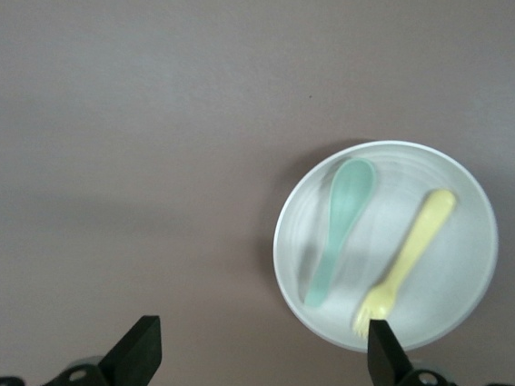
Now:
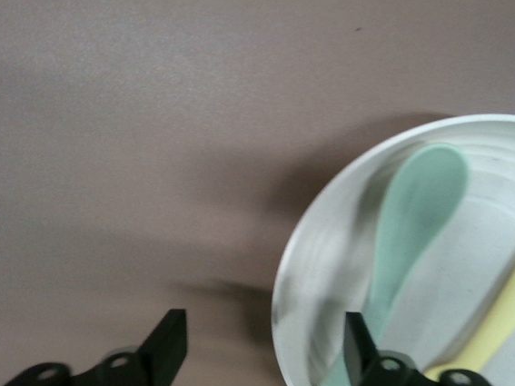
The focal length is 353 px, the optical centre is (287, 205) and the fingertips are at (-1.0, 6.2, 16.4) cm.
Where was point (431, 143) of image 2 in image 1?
[353, 157]
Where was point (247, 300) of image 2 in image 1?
[259, 245]
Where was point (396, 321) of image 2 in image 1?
[348, 260]
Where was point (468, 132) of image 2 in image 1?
[374, 149]
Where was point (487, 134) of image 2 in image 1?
[386, 150]
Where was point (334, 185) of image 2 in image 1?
[302, 182]
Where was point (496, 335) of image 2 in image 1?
[407, 265]
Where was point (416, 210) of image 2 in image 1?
[349, 194]
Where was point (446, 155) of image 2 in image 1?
[361, 164]
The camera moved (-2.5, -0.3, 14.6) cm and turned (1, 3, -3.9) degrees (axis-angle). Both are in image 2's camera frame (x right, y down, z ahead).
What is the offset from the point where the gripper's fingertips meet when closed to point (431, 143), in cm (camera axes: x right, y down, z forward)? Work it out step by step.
Match in image 1: (353, 157)
Lens distortion: small
Without the rotation = (353, 157) rotated by (-1, -3, 3.9) degrees = (337, 168)
Disparity in x = 337 - 431 = -94 px
Pixels from centre = 337 - 287 = 50 px
Depth = (focal length · move right - pixels from centre · move ahead) / disparity = (353 · (-2.5) - 50 · 14.6) / (-94) = (-882.5 - 730) / (-94) = -1612.5 / (-94) = 17.2 cm
Right of the camera = (x - centre x) · depth / focal length = (431 - 287) · 17.2 / 353 = 7.0 cm
Down from the camera = (y - centre y) · depth / focal length = (143 - 205) · 17.2 / 353 = -3.0 cm
From the fingertips = (right, down, depth) - fingertips = (7.0, -3.0, 17.2) - (-1.0, 6.2, 16.4) = (8.0, -9.2, 0.8) cm
Between the fingers? no
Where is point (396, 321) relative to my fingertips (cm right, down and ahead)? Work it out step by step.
Match in image 1: (348, 260)
Lens distortion: small
Without the rotation = (348, 260) rotated by (-1, -3, 3.9) degrees = (325, 269)
Disparity in x = 325 - 396 = -71 px
Pixels from centre = 325 - 287 = 38 px
Depth = (focal length · move right - pixels from centre · move ahead) / disparity = (353 · (-2.5) - 38 · 14.6) / (-71) = (-882.5 - 554.8) / (-71) = -1437.3 / (-71) = 20.2 cm
Right of the camera = (x - centre x) · depth / focal length = (396 - 287) · 20.2 / 353 = 6.2 cm
Down from the camera = (y - centre y) · depth / focal length = (321 - 205) · 20.2 / 353 = 6.6 cm
From the fingertips = (right, down, depth) - fingertips = (6.2, 6.6, 20.2) - (-1.0, 6.2, 16.4) = (7.2, 0.4, 3.8) cm
Between the fingers? no
